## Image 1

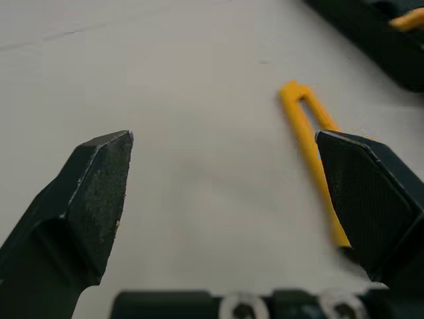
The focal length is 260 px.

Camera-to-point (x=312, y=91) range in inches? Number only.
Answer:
9
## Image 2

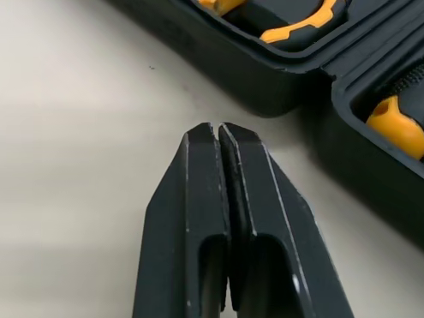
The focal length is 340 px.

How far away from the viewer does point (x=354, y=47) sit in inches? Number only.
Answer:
5
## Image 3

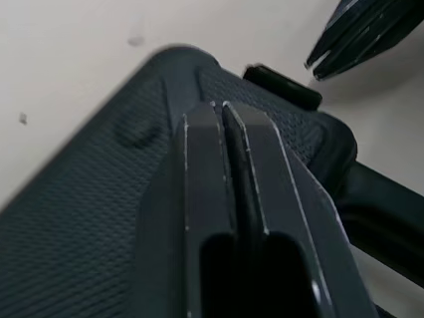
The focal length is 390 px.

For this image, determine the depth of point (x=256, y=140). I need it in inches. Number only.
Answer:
3
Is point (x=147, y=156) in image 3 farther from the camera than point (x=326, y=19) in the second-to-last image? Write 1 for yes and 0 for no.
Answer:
0
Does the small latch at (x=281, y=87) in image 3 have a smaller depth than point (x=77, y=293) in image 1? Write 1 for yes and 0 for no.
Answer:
0
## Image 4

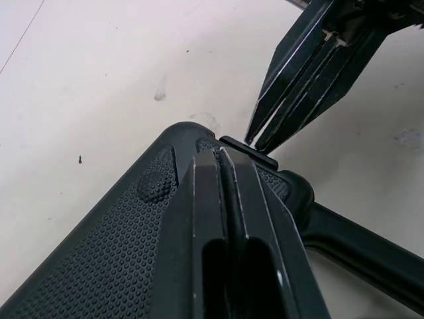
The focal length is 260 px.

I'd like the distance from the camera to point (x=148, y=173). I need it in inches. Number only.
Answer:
4
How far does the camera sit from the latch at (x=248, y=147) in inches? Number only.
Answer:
5
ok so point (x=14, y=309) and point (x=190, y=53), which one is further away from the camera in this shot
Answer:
point (x=190, y=53)
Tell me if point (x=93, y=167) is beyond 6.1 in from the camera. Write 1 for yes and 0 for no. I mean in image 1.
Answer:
0
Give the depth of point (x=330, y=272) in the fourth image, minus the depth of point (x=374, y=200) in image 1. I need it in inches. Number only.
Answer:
2
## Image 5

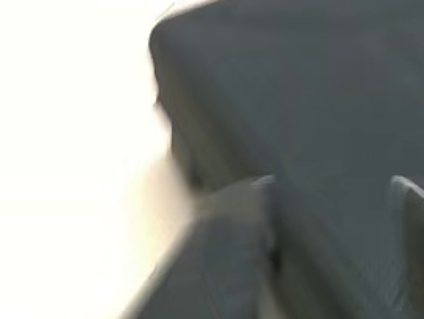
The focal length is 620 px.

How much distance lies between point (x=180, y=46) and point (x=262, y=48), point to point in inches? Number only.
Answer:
1
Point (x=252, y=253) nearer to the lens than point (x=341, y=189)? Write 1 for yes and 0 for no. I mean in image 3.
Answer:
1
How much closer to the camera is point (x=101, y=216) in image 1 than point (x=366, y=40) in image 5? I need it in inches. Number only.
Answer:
6
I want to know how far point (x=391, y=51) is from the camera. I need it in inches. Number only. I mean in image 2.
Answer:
5
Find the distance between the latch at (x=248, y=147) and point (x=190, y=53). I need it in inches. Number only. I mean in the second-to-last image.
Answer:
6
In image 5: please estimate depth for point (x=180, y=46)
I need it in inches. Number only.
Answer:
9
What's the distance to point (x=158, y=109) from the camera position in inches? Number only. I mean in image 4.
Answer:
8
